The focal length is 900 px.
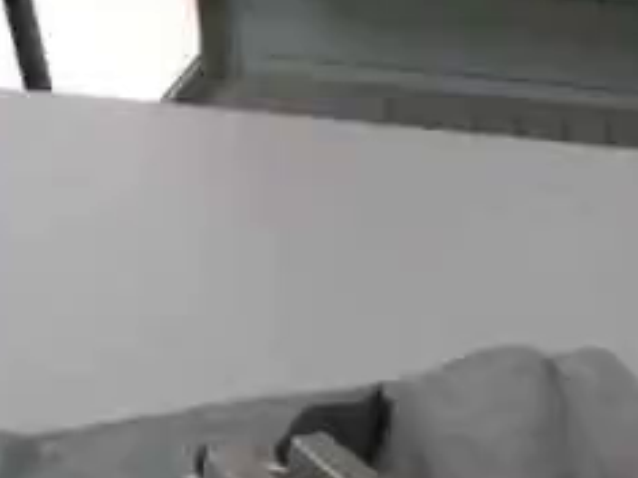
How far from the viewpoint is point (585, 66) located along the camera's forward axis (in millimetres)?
1209

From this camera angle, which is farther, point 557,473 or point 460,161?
point 460,161

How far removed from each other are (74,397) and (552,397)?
119mm

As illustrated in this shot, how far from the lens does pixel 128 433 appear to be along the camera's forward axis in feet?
0.760

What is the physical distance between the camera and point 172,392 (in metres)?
0.242

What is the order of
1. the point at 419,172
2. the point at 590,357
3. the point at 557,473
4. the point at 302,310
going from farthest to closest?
1. the point at 419,172
2. the point at 302,310
3. the point at 590,357
4. the point at 557,473

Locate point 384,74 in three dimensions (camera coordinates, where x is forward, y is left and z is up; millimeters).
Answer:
(1292, -95, 233)

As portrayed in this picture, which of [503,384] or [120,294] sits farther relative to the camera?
[120,294]

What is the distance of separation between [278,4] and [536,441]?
1.143 meters

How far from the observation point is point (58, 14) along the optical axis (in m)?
1.345

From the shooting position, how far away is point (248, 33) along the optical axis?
1330 mm

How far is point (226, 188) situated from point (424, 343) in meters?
0.099

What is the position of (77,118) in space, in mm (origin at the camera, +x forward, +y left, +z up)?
(358, 85, 44)

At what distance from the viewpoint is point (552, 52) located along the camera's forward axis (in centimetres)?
121.6

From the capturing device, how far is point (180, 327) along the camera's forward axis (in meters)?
0.262

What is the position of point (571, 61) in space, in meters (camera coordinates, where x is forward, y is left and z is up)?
(1.212, -0.349, 0.249)

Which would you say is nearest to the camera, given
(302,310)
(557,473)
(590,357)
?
(557,473)

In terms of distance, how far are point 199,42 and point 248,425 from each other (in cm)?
116.1

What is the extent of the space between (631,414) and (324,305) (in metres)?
0.093

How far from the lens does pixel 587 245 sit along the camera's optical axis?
28.0 centimetres

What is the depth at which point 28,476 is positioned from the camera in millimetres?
224

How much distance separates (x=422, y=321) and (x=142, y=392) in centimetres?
7.5
